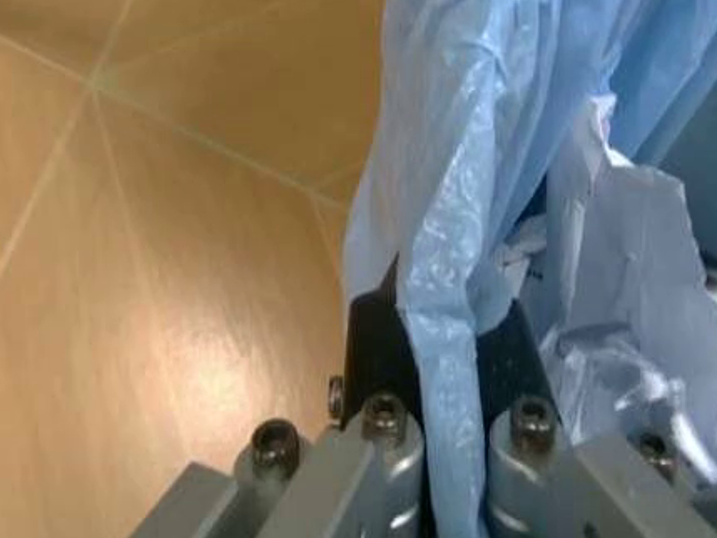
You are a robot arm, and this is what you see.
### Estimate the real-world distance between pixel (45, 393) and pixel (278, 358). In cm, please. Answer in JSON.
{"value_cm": 16.8}

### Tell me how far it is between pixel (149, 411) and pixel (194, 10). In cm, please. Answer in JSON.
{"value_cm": 26.5}

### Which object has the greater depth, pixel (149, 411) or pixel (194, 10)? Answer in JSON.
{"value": "pixel (194, 10)"}

